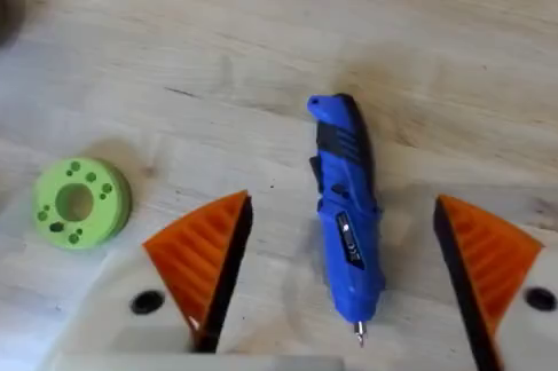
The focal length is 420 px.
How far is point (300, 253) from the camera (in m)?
0.402
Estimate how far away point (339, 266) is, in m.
0.358
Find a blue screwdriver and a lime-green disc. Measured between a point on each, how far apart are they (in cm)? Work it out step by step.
Blue screwdriver: pixel (348, 211), depth ≈ 36.0 cm
Lime-green disc: pixel (81, 211), depth ≈ 41.4 cm
Gap across the image ≈ 26.2 cm
Depth gap = 41.4 − 36.0 = 5.4 cm
Distance = √(gap across the image² + depth gap²) = √(26.2² + 5.4²) = 26.8 cm
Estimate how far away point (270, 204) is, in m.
0.406
